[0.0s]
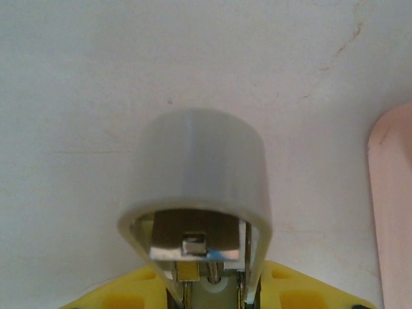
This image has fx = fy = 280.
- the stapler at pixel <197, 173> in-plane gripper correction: Left by 4 mm, up by 51 mm
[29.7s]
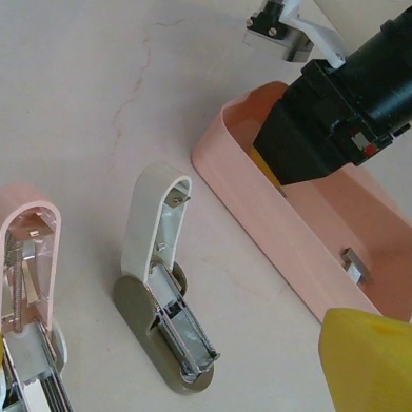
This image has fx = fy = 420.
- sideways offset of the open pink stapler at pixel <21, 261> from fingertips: Left by 47 mm
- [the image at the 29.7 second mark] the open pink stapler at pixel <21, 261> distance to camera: 141 mm
